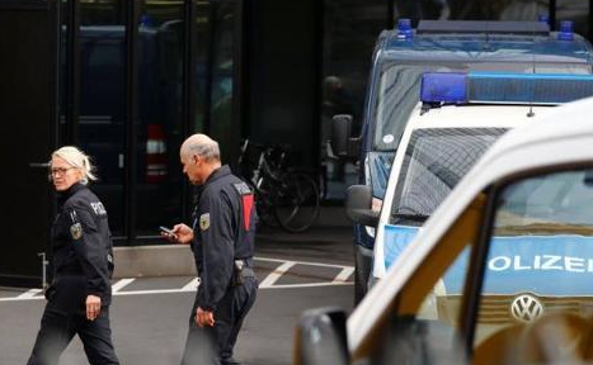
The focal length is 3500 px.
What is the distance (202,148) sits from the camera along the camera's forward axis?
1894 cm

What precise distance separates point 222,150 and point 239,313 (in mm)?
15935

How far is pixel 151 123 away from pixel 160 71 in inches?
20.4

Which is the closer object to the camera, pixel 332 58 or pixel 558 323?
pixel 558 323

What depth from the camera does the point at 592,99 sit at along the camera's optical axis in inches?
267

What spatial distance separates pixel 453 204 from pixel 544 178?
1.54 ft

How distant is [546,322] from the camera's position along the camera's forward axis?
647cm

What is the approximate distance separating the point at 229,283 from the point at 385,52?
9.52 meters

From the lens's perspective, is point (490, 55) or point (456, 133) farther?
point (490, 55)

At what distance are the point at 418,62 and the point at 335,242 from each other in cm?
1469

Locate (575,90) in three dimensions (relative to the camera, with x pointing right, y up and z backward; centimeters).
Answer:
(178, 59, -2227)

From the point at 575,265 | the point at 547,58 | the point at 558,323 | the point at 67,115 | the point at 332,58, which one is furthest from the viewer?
the point at 332,58

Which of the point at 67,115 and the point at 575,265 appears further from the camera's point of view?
the point at 67,115

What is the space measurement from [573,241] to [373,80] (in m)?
18.3

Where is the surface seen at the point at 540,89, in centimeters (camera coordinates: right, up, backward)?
(154, 59, -2213)

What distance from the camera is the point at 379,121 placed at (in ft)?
90.7

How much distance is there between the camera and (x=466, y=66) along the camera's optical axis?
90.4 ft

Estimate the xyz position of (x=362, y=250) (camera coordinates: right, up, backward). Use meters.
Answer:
(0.48, -0.49, -25.42)

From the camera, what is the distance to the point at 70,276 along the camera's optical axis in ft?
63.2

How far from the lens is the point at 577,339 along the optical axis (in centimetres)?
655

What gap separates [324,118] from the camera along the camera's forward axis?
1907 inches

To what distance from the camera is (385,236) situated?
2109cm

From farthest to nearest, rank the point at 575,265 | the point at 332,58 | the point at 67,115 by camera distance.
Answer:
the point at 332,58
the point at 67,115
the point at 575,265
